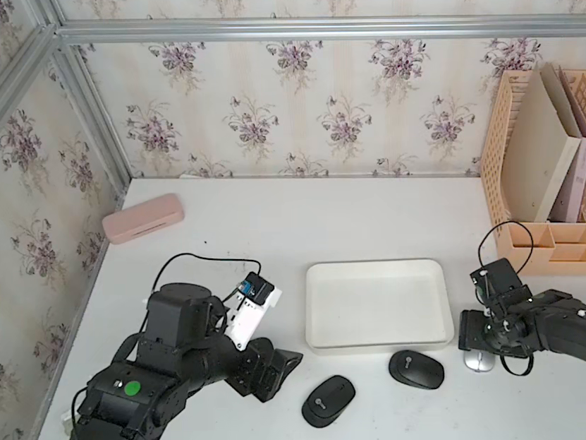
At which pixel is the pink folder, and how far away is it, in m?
(569, 207), 1.002 m
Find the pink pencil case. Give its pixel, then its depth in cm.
(132, 221), 111.5 cm
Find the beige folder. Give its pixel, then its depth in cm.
(541, 136), 100.3 cm
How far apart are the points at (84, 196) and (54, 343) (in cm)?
31.1
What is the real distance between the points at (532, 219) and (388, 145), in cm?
37.6
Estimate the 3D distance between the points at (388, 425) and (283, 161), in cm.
65.6
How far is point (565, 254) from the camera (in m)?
1.032
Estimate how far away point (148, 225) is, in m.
1.110
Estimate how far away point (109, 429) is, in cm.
48.1
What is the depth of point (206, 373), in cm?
60.5
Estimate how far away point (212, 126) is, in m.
1.167
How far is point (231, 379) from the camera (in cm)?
66.2
